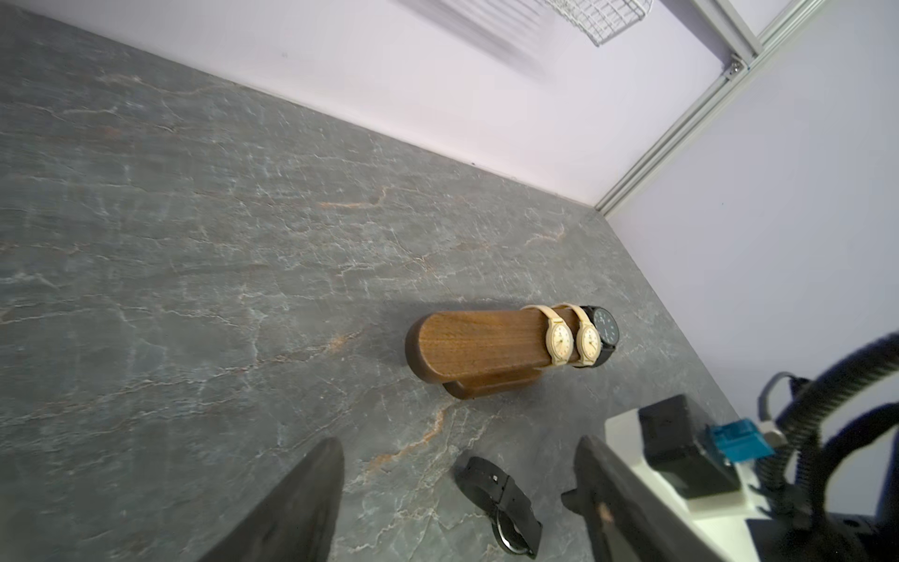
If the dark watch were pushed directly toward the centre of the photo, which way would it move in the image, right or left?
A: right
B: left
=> B
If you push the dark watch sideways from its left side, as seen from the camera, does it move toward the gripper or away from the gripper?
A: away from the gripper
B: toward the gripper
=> A
